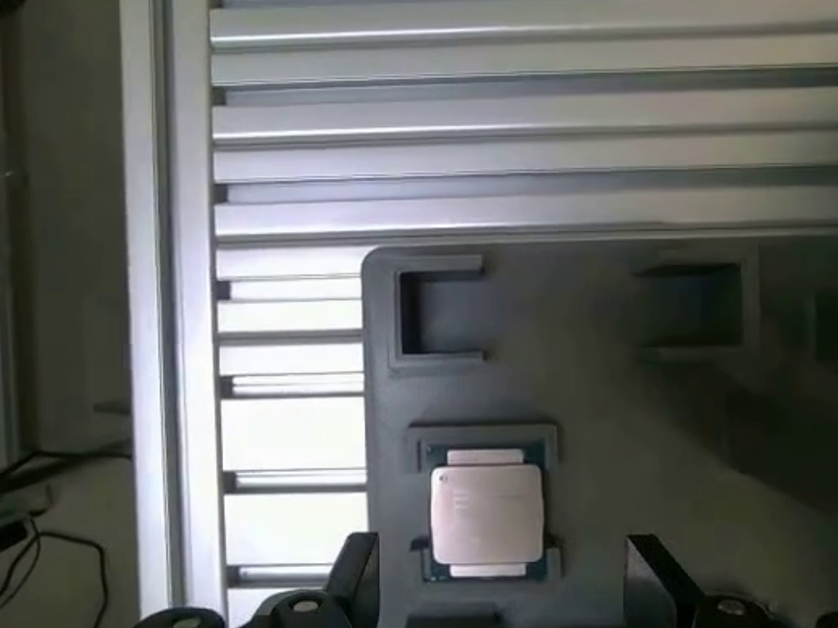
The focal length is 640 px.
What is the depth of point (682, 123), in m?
0.253
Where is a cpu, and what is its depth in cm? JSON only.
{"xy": [488, 515], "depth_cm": 23.5}
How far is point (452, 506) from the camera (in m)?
0.235
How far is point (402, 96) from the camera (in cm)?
25.7
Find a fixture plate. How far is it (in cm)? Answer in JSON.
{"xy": [698, 443], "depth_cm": 24.9}
